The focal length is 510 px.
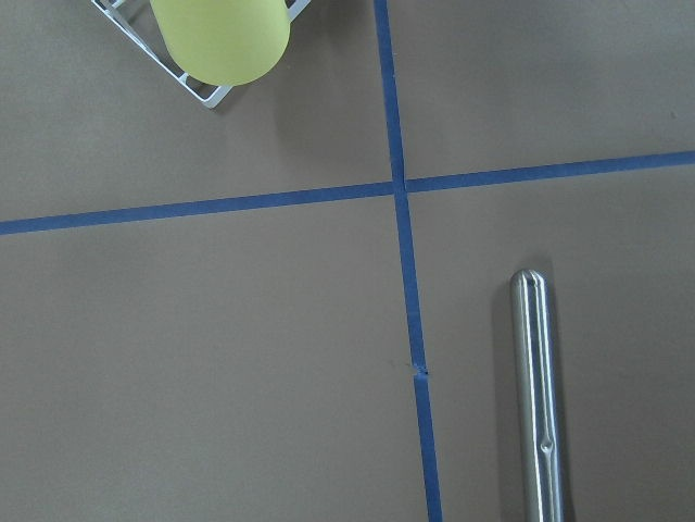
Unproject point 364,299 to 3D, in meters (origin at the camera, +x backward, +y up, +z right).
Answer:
(-0.371, -0.026, 0.012)

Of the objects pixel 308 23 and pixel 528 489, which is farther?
pixel 308 23

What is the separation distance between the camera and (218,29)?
0.26 meters

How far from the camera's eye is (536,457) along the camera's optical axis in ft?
1.14

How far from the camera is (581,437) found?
358 millimetres

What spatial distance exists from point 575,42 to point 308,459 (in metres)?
0.36

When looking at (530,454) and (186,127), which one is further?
(186,127)

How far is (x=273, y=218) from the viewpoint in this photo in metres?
0.38

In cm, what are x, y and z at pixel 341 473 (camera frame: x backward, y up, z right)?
(-36.3, -15.0, -0.5)

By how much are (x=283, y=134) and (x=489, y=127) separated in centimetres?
15.3

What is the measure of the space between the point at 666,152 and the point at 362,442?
1.007ft

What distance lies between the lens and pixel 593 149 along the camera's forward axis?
372mm

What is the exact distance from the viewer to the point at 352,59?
38.3 centimetres

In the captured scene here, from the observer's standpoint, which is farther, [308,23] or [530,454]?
[308,23]

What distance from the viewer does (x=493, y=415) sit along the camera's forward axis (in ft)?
1.18

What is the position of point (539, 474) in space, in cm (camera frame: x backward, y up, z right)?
(-34.8, -14.5, 13.2)

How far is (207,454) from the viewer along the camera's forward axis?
0.37 m

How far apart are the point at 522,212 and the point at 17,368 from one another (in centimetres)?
39.2

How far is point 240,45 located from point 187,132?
0.13 metres

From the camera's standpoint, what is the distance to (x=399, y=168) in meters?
0.38

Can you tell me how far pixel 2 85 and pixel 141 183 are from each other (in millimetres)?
138
